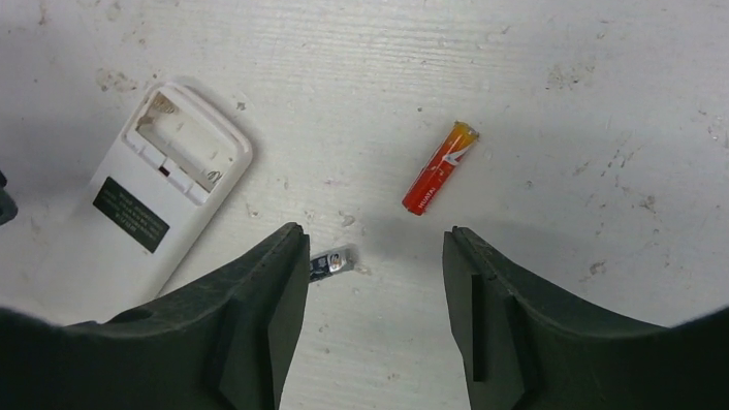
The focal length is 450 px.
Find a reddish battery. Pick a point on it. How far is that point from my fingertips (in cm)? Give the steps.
Where the fingertips would meet: at (374, 233), depth: about 14.9 cm
Reddish battery: at (462, 137), depth: about 18.1 cm
Ahead = object depth - fingertip depth = 18.1 - 14.9 = 3.2 cm
Right of the fingertips: about 3.5 cm
Down from the fingertips: about -3.4 cm
Total distance = sqrt(ahead^2 + right^2 + down^2) = sqrt(3.2^2 + 3.5^2 + (-3.4)^2) = 5.8 cm
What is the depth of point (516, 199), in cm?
19.1
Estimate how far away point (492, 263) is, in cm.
10.6
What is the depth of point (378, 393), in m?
0.215
